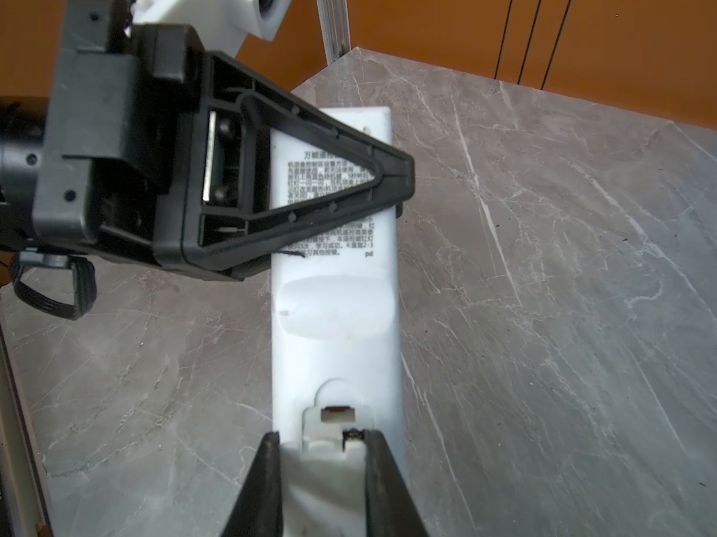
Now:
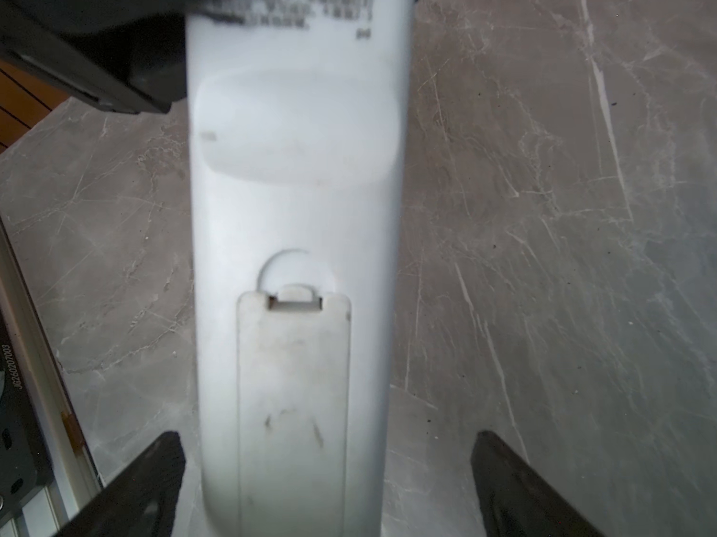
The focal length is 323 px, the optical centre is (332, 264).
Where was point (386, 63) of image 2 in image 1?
moved
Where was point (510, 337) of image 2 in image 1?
[444, 403]
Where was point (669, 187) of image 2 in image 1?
[542, 280]
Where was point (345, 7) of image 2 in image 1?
moved
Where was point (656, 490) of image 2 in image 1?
[571, 525]
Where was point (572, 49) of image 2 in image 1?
[466, 190]
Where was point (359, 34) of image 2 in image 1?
moved
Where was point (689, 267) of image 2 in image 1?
[564, 337]
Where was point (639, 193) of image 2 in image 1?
[523, 286]
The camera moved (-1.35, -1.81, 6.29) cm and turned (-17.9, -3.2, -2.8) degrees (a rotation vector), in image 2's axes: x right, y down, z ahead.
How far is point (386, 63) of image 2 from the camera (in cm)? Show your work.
Same point in image 1: it moved, so can't triangulate
Estimated depth: about 6.6 cm
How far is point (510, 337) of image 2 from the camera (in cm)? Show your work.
Same point in image 1: (444, 403)
Lens distortion: small, but non-square pixels can throw off triangulation
Estimated depth: about 20.4 cm
